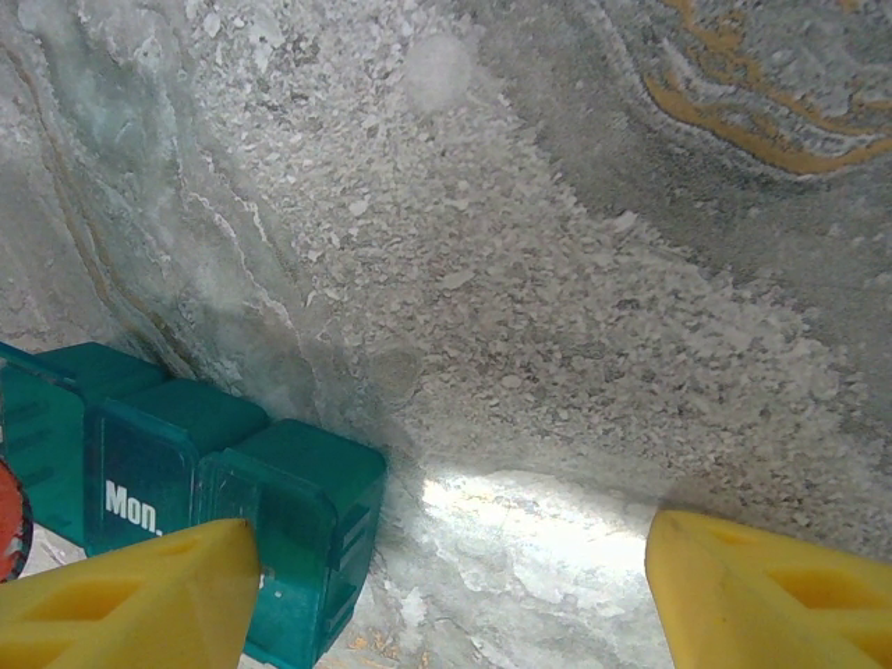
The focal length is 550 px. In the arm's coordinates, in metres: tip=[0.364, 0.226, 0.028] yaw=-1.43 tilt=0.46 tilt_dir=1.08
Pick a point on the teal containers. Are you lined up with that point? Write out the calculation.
Teal containers: at (181, 474)
Where the gripper would land: (478, 506)
Offset right in the picture ≈ -0.048 m
Offset up in the picture ≈ 0.010 m
Picture right, in the arm's axes = (cos(yaw), sin(yaw)) = (cos(-1.43), sin(-1.43)) = (0.140, -0.990)
Picture up, in the arm's axes = (-sin(yaw), cos(yaw)) = (0.990, 0.140)
Move = offset right × picture right + offset up × picture up = -0.048 × (0.140, -0.990) + 0.010 × (0.990, 0.140) = (0.003, 0.049) m
Goal = tip + move = (0.364, 0.226) + (0.003, 0.049) = (0.367, 0.275) m
Length of the move = √(0.003² + 0.049²) = 0.049 m
Lined up (within 0.02 m)? 0.049 ≥ 0.02, so no
